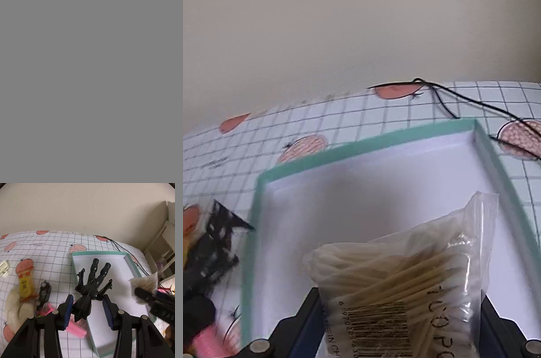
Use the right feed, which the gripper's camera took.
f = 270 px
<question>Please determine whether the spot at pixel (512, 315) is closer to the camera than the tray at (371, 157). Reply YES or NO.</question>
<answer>YES</answer>
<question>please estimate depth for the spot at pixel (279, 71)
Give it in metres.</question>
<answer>0.398</answer>
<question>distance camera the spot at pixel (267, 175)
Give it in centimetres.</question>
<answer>27.7</answer>
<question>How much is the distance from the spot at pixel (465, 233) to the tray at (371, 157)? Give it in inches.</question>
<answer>7.3</answer>
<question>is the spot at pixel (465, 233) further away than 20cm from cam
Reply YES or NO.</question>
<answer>NO</answer>
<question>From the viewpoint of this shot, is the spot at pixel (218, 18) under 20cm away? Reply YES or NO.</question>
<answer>NO</answer>
